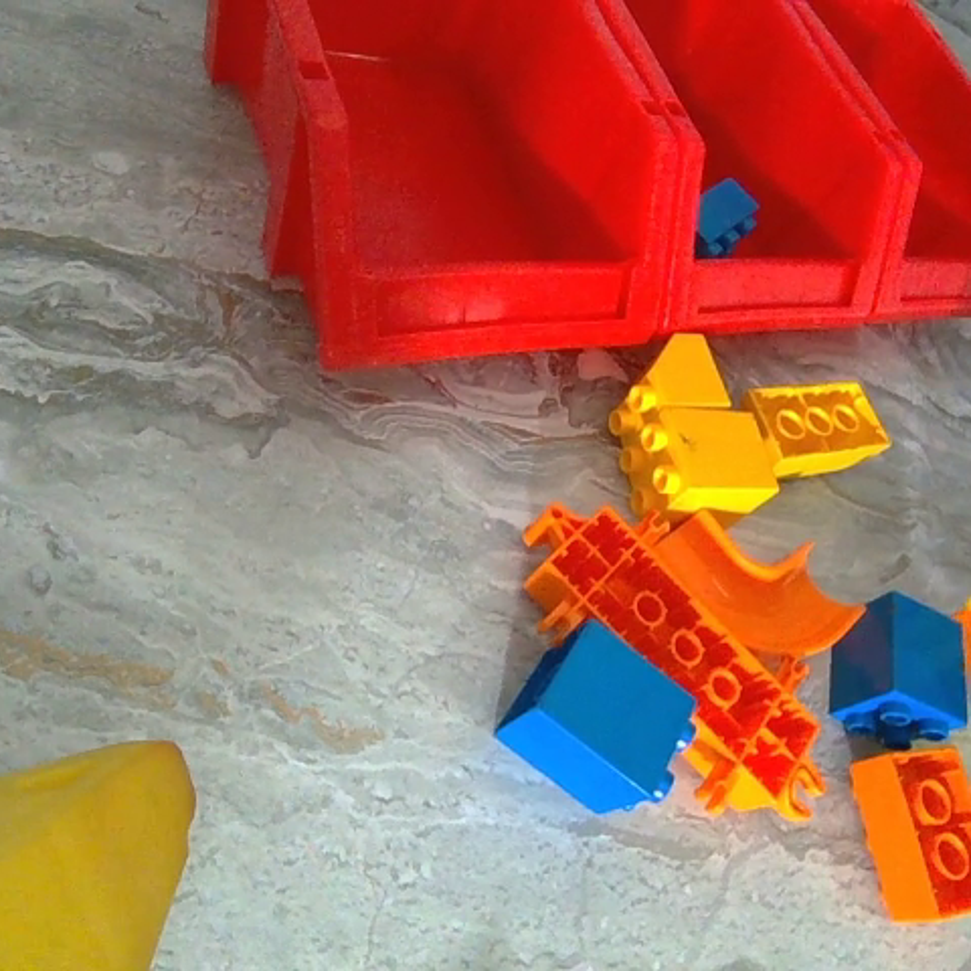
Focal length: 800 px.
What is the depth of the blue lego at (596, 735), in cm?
22.2
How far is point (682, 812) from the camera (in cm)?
23.6
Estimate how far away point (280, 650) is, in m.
0.209
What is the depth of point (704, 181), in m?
0.401
